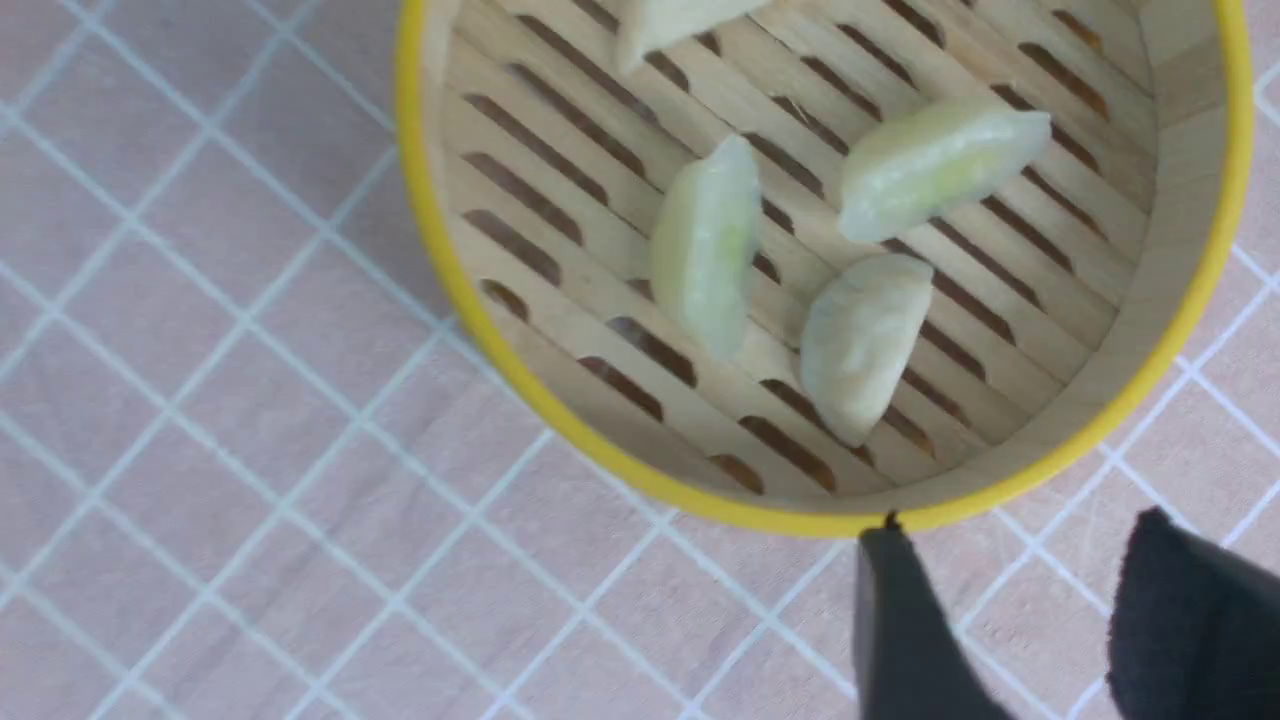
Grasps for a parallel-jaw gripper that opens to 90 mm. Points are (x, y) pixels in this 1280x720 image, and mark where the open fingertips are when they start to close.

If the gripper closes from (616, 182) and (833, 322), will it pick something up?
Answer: No

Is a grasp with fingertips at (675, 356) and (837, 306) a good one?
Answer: No

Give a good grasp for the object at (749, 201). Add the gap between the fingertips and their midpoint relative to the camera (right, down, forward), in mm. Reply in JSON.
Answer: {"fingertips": [[616, 234], [791, 264]], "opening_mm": 52, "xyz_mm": [13, -37, 266]}

